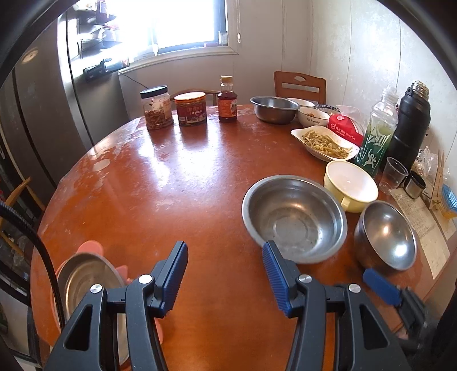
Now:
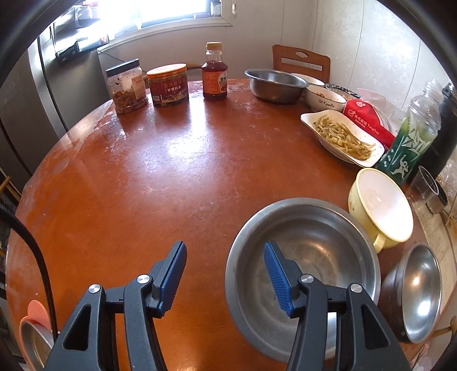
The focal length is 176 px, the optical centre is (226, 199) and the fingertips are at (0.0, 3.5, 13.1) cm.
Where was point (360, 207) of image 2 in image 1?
[329, 184]
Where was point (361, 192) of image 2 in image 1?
[331, 176]
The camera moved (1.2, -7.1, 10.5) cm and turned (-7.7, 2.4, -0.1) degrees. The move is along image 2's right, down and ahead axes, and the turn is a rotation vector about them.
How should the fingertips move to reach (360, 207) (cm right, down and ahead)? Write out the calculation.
Same point in image 1: (329, 184)
Lens distortion: too large to triangulate
Depth by eye ≈ 15.5 cm
Right of the camera ≈ 14.9 cm
Down from the camera ≈ 0.9 cm
From the fingertips = (right, down, depth) − fingertips = (14.9, 0.9, 15.5) − (0.0, 3.5, 13.1) = (14.9, -2.6, 2.4) cm
Would the fingertips close on that exact spot? no
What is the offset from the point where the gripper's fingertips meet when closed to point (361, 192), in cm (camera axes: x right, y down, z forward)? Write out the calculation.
Same point in image 1: (331, 176)
Lens distortion: too large to triangulate
Depth by eye ≈ 17.3 cm
Right of the camera ≈ 16.9 cm
Down from the camera ≈ -0.8 cm
From the fingertips = (right, down, depth) − fingertips = (16.9, -0.8, 17.3) − (0.0, 3.5, 13.1) = (16.9, -4.3, 4.2) cm
Would the fingertips close on that exact spot? no
